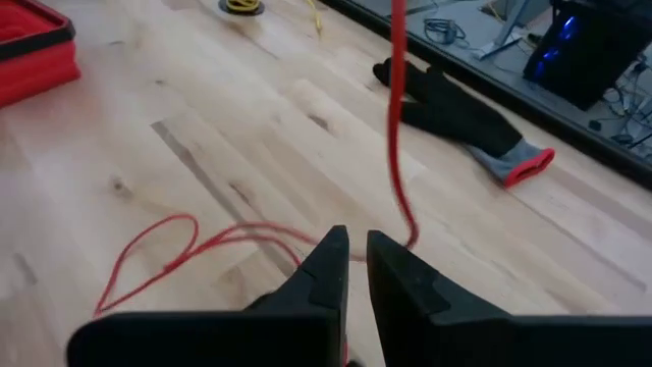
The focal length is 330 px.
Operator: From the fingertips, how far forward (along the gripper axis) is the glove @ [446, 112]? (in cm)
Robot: The glove @ [446, 112] is 26.9 cm ahead.
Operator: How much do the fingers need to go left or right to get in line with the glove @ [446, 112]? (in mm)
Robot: Probably 119 mm right.
